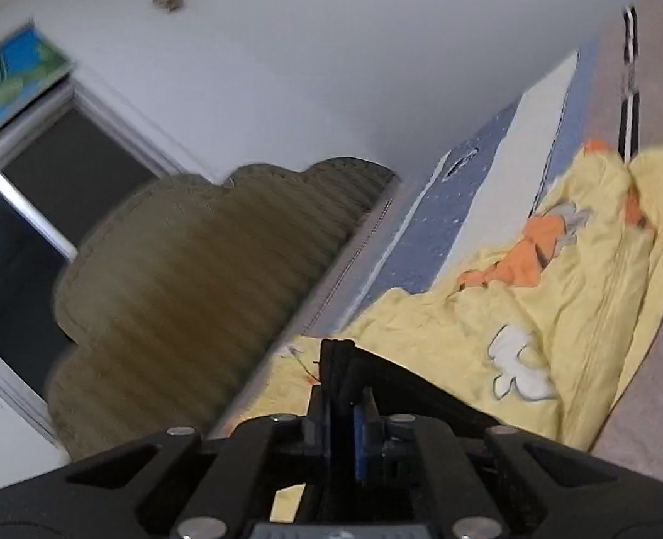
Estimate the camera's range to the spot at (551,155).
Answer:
2.2 feet, roughly.
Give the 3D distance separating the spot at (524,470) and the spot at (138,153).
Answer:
I get 6.9 feet.
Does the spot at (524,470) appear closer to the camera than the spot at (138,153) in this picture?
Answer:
yes
